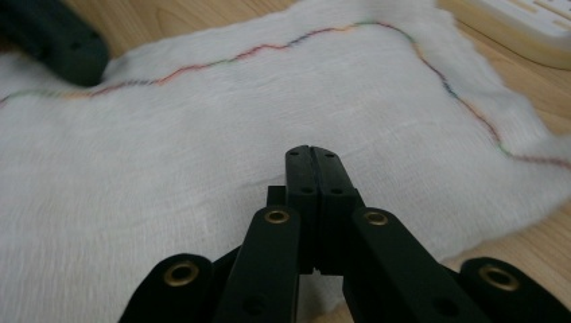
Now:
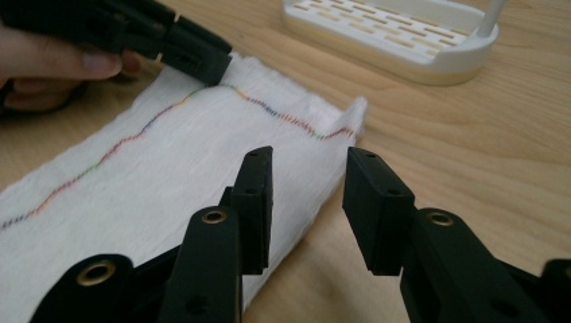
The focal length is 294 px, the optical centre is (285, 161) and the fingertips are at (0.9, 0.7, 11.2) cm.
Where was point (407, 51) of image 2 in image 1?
[530, 18]
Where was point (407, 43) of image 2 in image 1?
[529, 7]
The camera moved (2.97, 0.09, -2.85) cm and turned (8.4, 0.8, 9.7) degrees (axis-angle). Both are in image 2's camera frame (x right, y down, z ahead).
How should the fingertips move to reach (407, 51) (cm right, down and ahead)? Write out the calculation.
Same point in image 1: (530, 18)
Lens distortion: small
With the camera's turn undone = (530, 18) rotated by (-8.4, -0.8, -9.7) degrees = (486, 34)
Shift in x = 486 − 407 = 79 px
Pixels from centre = 486 − 285 = 201 px
Depth = (focal length × move right − pixels from centre × move ahead) / shift = (294 × 2.97 − 201 × (-2.85)) / 79 = (873.18 − (-572.85)) / 79 = 1446.03 / 79 = 18.3 cm
Right of the camera = (x − centre x) × depth / focal length = (407 − 285) × 18.3 / 294 = 7.6 cm
Down from the camera = (y − centre y) × depth / focal length = (51 − 161) × 18.3 / 294 = -6.8 cm
Offset = (right, down, depth) − fingertips = (7.6, -6.8, 18.3) − (0.9, 0.7, 11.2) = (6.7, -7.5, 7.1) cm
Between the fingers? no
